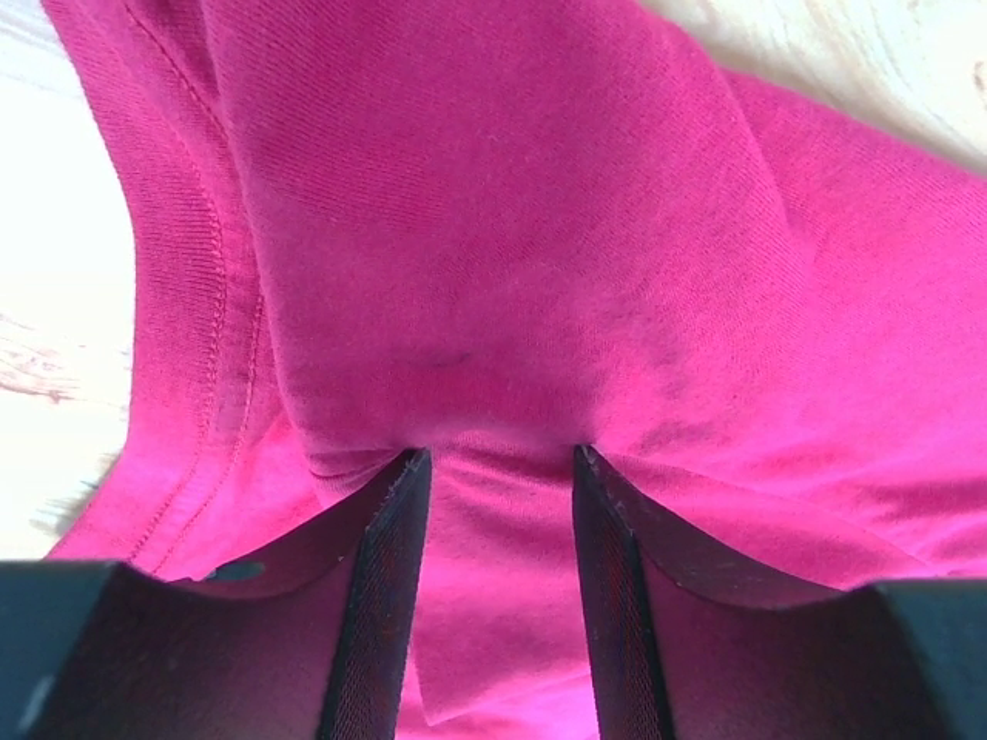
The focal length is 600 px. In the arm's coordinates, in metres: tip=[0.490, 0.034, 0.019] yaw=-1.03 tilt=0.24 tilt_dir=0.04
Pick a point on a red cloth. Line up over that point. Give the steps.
Red cloth: at (491, 232)
Where the gripper would land: (499, 457)
Gap right in the image ≈ -0.003 m
Gap up in the image ≈ 0.061 m
Image right, in the arm's axes = (cos(yaw), sin(yaw)) = (cos(-1.03), sin(-1.03)) = (0.515, -0.857)
Image up, in the arm's axes = (-sin(yaw), cos(yaw)) = (0.857, 0.515)
Move = gap right × image right + gap up × image up = -0.003 × (0.515, -0.857) + 0.061 × (0.857, 0.515) = (0.051, 0.034) m
New position = tip + move = (0.490, 0.034) + (0.051, 0.034) = (0.541, 0.068) m
Distance to move = √(0.051² + 0.034²) = 0.061 m
Lined up already (within 0.02 m)? 0.061 ≥ 0.02, so no
